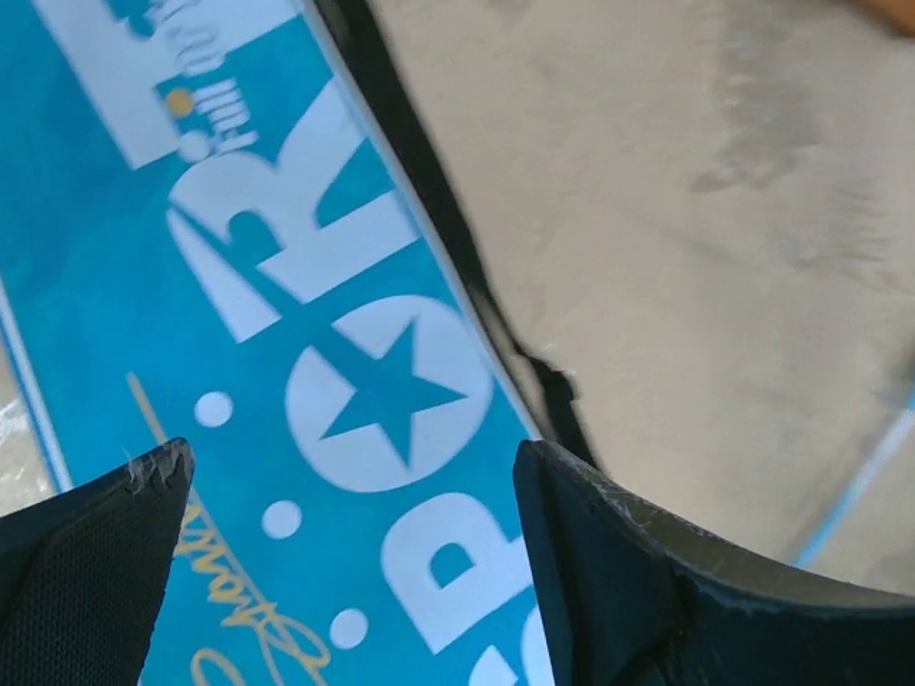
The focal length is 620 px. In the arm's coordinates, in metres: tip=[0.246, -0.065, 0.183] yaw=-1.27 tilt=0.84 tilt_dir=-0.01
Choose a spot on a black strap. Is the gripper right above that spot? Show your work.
Black strap: pixel (358, 36)
Spot straight below the gripper: (276, 387)
Offset right in the image: about 0.042 m
Offset up in the image: about 0.175 m
Image right, in the arm's axes = (cos(yaw), sin(yaw)) = (cos(-1.27), sin(-1.27)) = (0.296, -0.955)
Image up, in the arm's axes = (-sin(yaw), cos(yaw)) = (0.955, 0.296)
Move = offset right * image right + offset up * image up = 0.042 * (0.296, -0.955) + 0.175 * (0.955, 0.296) = (0.180, 0.012) m
Target = tip + move = (0.246, -0.065) + (0.180, 0.012) = (0.426, -0.053) m
Length of the move = sqrt(0.180^2 + 0.012^2) = 0.180 m
Lined up (within 0.02 m)? 0.180 >= 0.02, so no
